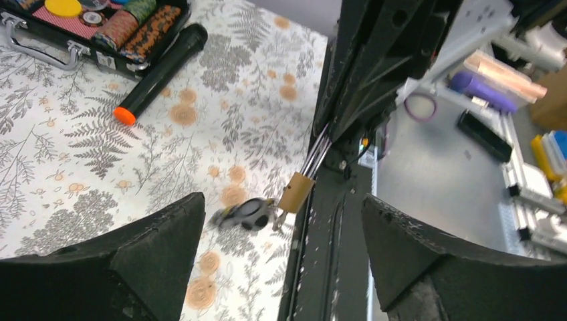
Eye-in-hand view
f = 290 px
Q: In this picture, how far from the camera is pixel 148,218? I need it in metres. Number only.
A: 0.106
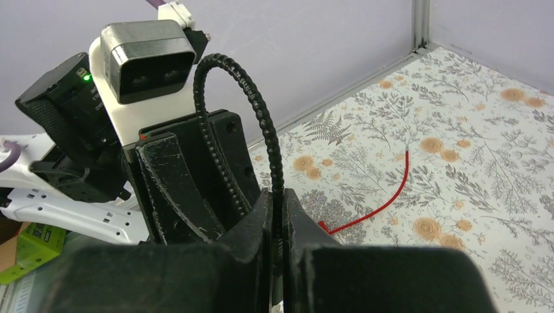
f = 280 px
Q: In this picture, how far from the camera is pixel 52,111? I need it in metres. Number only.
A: 0.193
